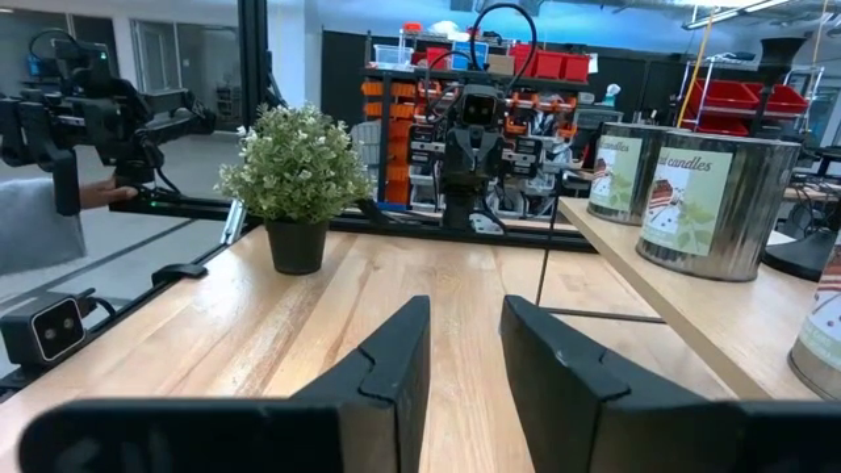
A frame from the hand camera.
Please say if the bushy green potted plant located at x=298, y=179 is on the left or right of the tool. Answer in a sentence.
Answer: To line up with the bushy green potted plant located at x=298, y=179, the gripper must shift left.
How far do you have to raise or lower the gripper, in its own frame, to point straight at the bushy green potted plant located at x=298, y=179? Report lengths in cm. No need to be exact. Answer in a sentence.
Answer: The up/down move of the end effector in its own frame that lines it up with the bushy green potted plant located at x=298, y=179 is 5 centimeters down.
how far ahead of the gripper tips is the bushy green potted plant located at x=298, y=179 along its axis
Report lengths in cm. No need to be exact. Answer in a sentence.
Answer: Ignoring sideways offset, the bushy green potted plant located at x=298, y=179 is ahead of the fingertips along the tool axis by 40 centimeters.
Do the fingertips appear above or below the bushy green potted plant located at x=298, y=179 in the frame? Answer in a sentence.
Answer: The fingertips appear below the bushy green potted plant located at x=298, y=179 in the frame.
